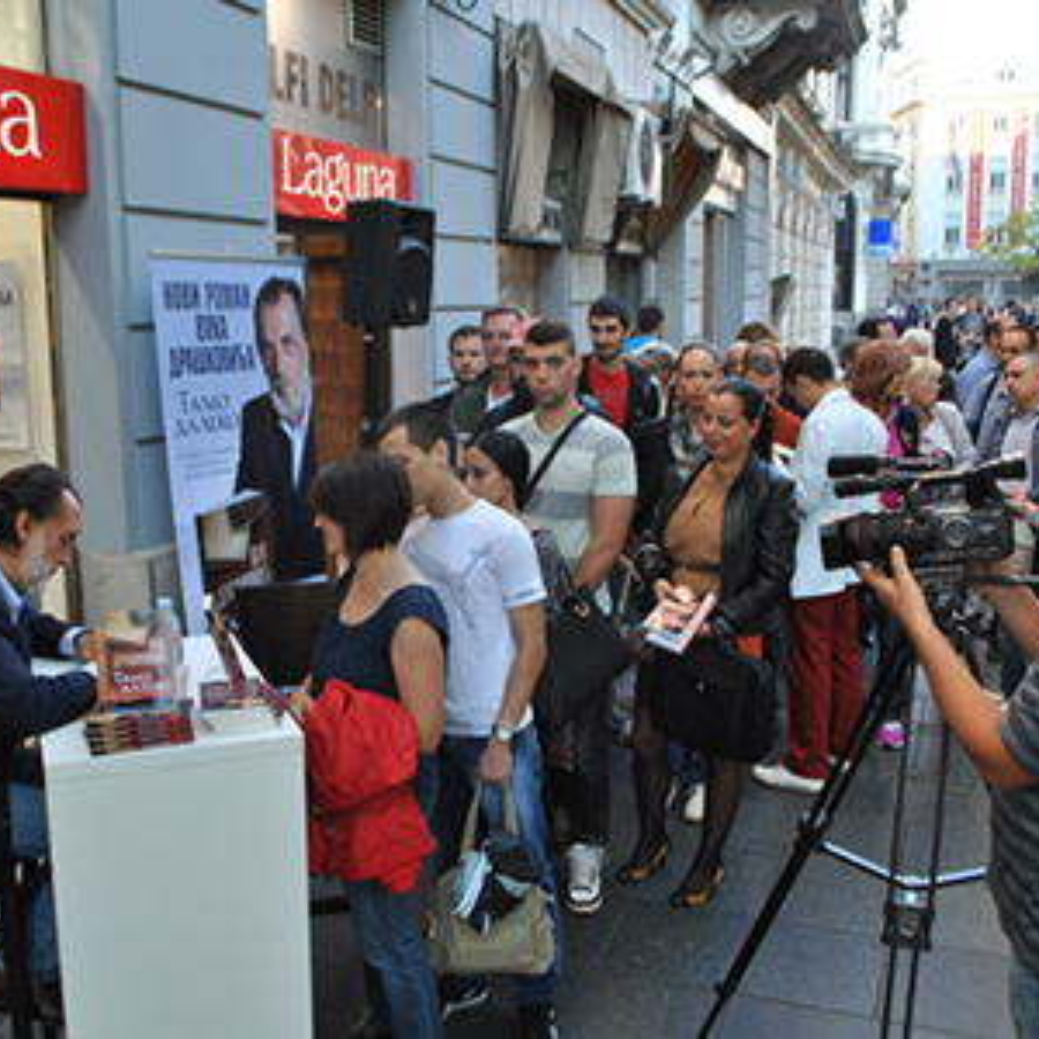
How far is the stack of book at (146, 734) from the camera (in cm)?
266.8
